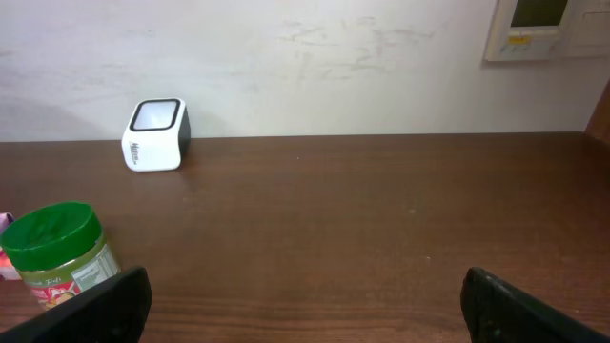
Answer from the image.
Question: how far is the hand from the jar at pixel column 55, row 248 at the finger tips
A. 244 mm
B. 528 mm
C. 113 mm
Answer: A.

